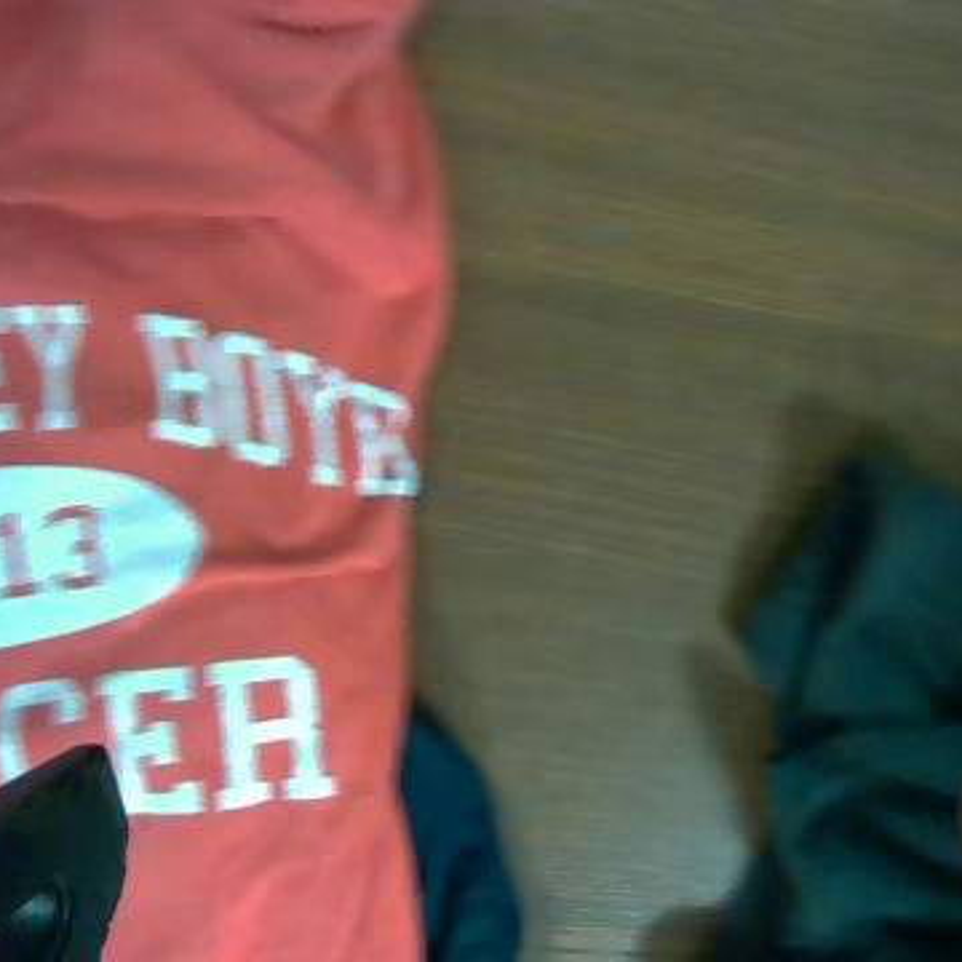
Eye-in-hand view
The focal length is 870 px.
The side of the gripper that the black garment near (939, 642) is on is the right.
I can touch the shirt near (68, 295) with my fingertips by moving 15 centimeters to the left, 0 centimeters up and 21 centimeters forward.
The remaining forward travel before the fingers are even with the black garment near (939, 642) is 20 centimeters.
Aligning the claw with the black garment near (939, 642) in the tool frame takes 15 centimeters to the right and 13 centimeters down.
